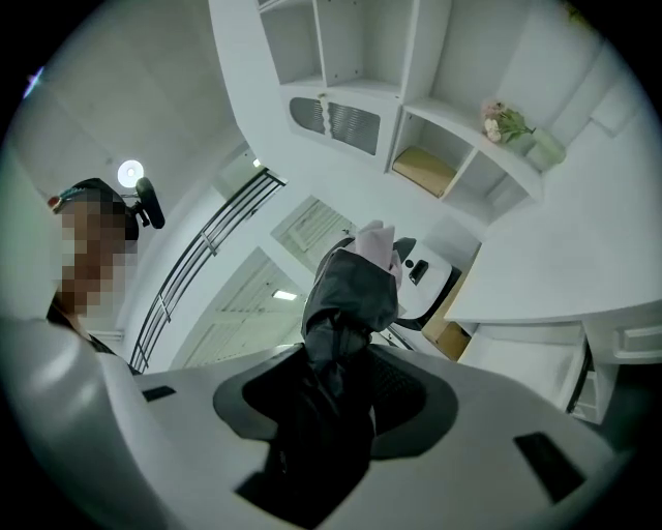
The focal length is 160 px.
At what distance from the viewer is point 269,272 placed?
2919 millimetres

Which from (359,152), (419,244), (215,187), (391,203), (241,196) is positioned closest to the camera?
(359,152)

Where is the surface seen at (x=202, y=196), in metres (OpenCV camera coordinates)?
(-2.975, -1.602, 2.813)

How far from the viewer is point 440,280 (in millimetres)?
885

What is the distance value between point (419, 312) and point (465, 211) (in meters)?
0.613

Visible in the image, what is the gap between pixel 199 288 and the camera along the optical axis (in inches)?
75.25

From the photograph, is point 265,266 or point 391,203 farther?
point 265,266

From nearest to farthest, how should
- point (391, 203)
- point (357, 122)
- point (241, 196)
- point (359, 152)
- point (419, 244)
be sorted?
point (357, 122) → point (359, 152) → point (419, 244) → point (391, 203) → point (241, 196)

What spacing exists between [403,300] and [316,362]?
95.1 cm

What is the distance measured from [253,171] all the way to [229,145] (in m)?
0.944

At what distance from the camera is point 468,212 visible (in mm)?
535

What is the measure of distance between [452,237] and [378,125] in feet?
2.989

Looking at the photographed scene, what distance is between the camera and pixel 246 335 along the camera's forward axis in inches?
137.23

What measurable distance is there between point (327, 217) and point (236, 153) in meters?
2.737

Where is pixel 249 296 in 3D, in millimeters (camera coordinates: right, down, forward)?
(-1614, 611, 2854)

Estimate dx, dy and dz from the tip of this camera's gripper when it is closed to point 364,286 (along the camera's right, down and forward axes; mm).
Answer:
(30, -39, 0)

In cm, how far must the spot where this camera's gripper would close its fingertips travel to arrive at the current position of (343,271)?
5.1

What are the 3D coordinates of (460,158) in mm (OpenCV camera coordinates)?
(604, -499, 518)

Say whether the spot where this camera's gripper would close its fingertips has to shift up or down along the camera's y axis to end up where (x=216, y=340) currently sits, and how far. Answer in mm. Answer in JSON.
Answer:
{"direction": "down", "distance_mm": 1546}

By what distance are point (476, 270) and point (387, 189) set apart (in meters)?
0.885

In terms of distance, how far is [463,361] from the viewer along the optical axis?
0.382 m

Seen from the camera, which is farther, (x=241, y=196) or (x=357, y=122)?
(x=241, y=196)

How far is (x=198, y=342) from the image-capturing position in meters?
2.267

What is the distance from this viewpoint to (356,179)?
125.8 centimetres

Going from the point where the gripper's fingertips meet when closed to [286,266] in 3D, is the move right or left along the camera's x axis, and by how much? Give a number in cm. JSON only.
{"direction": "left", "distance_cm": 55.4}

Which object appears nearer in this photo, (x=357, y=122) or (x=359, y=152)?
(x=357, y=122)

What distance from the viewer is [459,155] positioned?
1.678 feet
